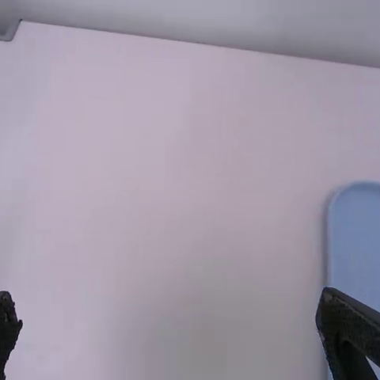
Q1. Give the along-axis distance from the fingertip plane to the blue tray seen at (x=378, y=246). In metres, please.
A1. Around 0.134 m forward.

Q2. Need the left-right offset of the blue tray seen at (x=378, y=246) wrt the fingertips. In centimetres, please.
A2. I'd say 16.9 cm to the right.

